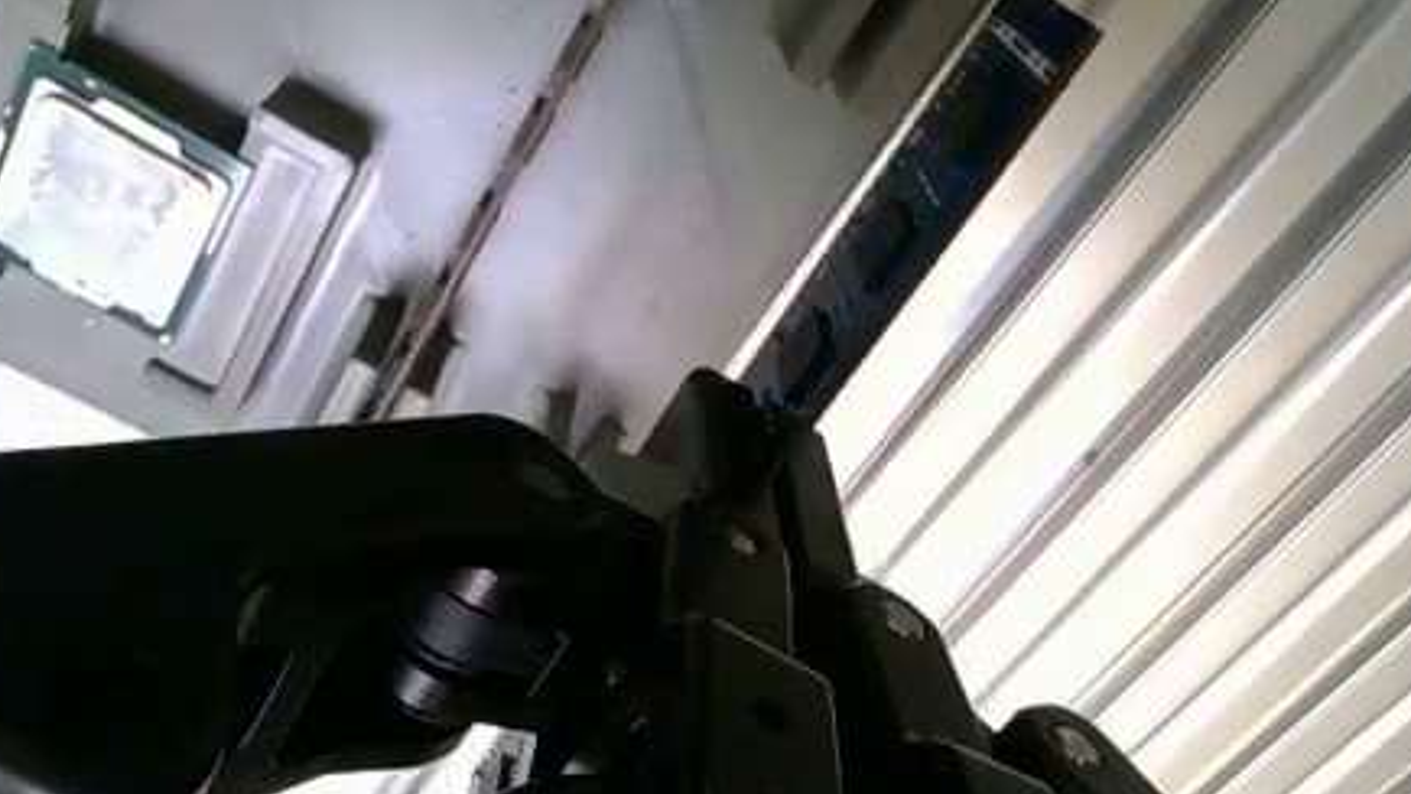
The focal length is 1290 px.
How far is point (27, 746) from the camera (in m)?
0.068
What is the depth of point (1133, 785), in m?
0.115
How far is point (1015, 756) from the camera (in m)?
0.116
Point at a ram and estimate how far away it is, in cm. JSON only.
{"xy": [941, 174], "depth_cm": 14.2}
